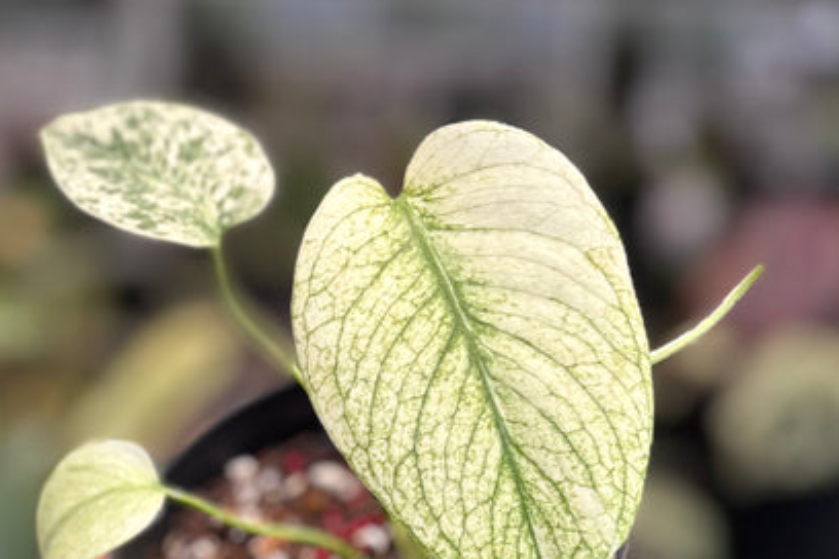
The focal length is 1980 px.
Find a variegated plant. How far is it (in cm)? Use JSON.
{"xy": [408, 350], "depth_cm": 36.2}
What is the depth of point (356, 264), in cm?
36.7
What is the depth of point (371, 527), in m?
0.496
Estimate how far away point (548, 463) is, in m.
0.355
